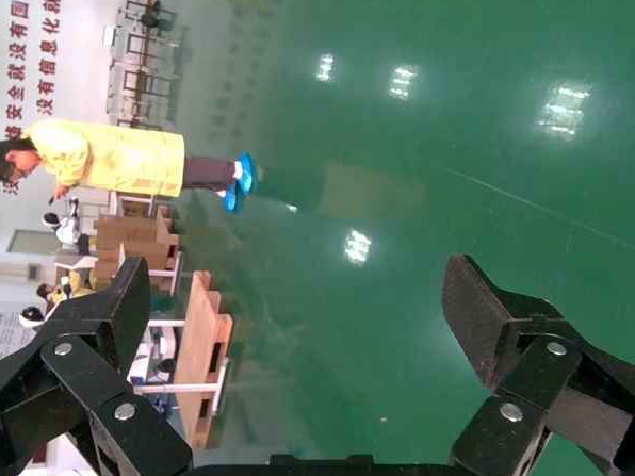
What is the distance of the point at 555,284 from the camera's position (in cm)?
43.3

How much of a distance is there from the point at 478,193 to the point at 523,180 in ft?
0.180

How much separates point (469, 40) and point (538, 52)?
0.319 ft

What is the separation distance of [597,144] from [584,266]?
0.102 metres

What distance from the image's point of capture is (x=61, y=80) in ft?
14.763

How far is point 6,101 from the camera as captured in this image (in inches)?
173.29

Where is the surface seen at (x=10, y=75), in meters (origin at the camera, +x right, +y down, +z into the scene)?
(-3.081, -1.641, 4.334)

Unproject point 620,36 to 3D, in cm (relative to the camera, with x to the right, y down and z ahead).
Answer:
(24.0, -16.1, 39.6)

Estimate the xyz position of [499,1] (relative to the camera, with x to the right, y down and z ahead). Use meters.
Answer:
(0.187, -0.246, 0.502)

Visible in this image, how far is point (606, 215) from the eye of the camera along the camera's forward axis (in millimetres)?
398

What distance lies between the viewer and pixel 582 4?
42.5cm

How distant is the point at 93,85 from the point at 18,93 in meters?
0.761

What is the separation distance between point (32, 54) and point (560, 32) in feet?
17.100

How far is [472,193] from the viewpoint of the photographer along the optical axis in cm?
52.3

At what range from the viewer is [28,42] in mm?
4266

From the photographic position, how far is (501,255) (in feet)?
1.593

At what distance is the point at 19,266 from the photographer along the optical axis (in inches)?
177.42

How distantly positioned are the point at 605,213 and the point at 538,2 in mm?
215
